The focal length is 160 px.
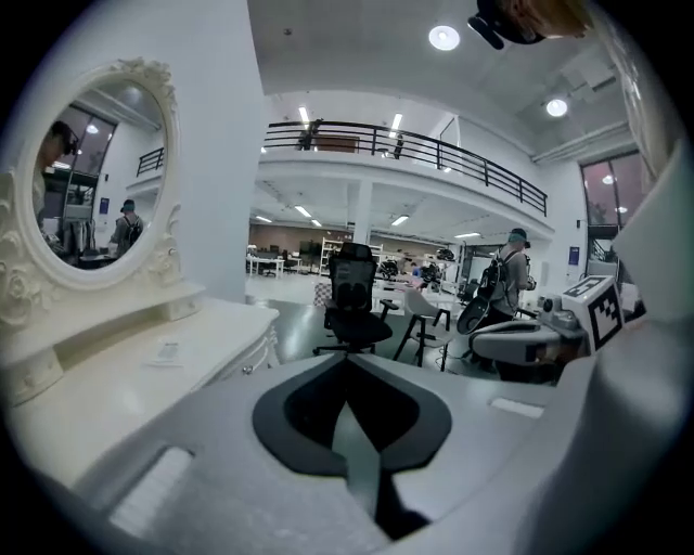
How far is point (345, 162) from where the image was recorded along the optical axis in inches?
101.76

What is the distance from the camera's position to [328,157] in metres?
2.556

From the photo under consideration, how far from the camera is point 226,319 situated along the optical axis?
0.539 meters

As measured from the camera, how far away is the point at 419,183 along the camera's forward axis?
8.809 ft

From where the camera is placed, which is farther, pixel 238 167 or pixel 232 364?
pixel 238 167

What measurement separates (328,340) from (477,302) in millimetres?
1803

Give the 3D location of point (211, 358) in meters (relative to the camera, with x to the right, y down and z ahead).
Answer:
(-0.347, 0.220, 0.323)

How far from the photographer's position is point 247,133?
782 mm

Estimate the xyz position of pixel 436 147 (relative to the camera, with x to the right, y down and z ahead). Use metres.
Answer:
(2.018, -2.820, 2.852)

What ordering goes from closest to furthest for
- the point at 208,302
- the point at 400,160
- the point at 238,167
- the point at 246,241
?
the point at 208,302, the point at 238,167, the point at 246,241, the point at 400,160

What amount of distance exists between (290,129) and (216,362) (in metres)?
4.204

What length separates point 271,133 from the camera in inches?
107.00

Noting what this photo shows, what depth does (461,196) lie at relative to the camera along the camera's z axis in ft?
8.954

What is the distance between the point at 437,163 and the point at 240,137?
367.8 cm

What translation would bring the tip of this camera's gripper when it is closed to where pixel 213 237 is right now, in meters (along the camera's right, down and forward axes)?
(-0.736, -0.248, 0.628)

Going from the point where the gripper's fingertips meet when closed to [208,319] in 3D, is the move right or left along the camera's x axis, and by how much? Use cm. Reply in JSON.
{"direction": "left", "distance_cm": 52.9}

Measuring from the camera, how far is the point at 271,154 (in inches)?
101.00

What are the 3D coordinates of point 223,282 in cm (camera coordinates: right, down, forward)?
(-76.2, 5.6, 87.7)

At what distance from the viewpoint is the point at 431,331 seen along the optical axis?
1.436 meters

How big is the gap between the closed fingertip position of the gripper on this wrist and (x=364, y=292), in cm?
162.0

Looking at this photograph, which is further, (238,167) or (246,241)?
(246,241)

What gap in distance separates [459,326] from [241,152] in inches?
97.89

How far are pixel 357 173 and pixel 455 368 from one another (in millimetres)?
3264

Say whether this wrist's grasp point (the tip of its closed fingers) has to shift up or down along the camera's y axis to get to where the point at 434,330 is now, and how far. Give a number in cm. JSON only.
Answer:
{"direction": "down", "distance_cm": 51.7}

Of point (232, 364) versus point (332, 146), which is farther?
point (332, 146)

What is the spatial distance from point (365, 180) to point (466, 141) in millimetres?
3201

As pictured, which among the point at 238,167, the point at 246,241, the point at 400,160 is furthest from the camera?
the point at 400,160
